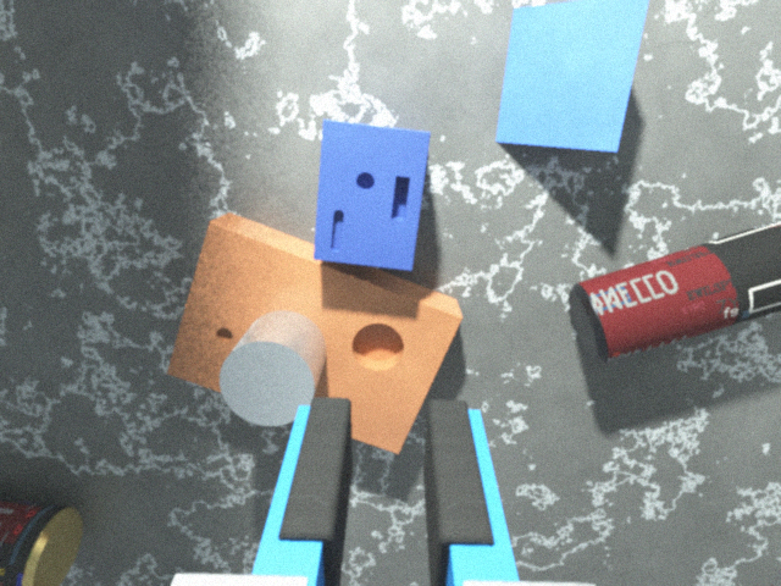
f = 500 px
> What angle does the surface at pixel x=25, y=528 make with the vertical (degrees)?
16
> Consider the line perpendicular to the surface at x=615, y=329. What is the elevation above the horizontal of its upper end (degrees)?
81
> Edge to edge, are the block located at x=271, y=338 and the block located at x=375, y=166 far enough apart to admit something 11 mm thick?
No.
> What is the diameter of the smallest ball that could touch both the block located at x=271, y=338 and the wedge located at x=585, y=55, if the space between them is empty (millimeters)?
105
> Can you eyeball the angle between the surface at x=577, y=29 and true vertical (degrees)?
47
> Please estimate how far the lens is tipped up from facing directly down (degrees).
18
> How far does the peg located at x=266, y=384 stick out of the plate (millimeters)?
48
